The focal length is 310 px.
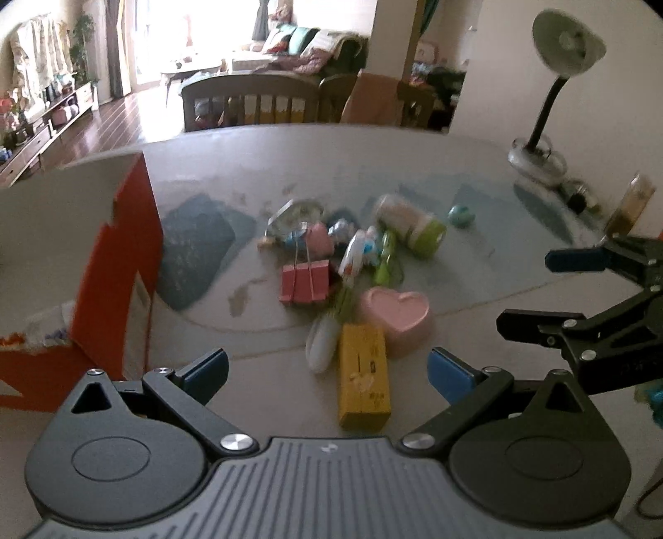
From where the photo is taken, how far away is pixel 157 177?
0.40 m

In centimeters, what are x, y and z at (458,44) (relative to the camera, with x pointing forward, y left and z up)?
(343.4, -196.0, 354.4)

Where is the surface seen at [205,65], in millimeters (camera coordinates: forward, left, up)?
(2492, 1283, 2208)

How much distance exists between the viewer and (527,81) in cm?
73.7

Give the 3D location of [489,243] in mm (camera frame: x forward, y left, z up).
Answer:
(380, -216, 47)

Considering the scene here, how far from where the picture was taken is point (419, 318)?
252 millimetres

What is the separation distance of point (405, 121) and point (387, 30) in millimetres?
1152

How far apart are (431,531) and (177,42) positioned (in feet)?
16.80

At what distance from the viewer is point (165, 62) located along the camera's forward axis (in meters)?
3.29

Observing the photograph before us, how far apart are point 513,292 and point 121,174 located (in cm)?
44.8

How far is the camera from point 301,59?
1.73 m

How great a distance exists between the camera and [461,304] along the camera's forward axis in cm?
30.0

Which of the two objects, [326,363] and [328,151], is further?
[328,151]

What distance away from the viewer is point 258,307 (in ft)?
0.89

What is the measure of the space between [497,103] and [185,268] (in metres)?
1.18

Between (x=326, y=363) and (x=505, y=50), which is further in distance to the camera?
(x=505, y=50)

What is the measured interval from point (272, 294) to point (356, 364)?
112 mm

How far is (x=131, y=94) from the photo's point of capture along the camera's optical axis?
10.909 ft

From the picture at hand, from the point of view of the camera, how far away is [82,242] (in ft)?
0.92

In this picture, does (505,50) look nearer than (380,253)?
No

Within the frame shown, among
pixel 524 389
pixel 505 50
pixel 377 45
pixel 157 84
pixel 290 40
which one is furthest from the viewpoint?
pixel 157 84

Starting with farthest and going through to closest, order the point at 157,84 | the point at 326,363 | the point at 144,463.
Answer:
the point at 157,84 > the point at 326,363 > the point at 144,463

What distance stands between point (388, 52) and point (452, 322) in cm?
214.5
